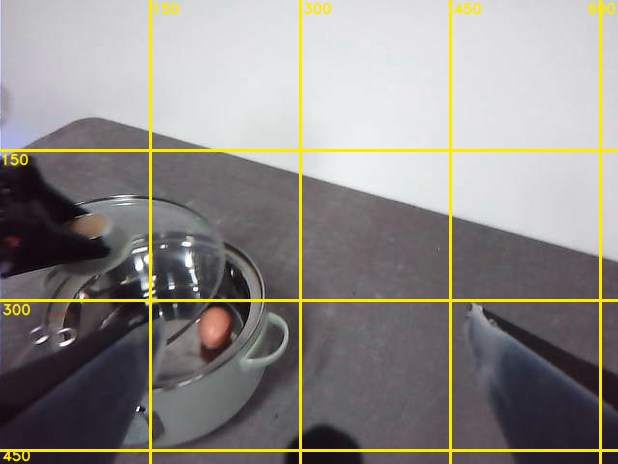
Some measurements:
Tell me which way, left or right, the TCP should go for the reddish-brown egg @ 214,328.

Left

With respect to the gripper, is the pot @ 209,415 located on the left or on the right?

Left

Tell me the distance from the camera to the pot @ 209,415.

Around 46.5 centimetres

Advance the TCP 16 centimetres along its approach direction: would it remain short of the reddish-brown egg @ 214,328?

Yes

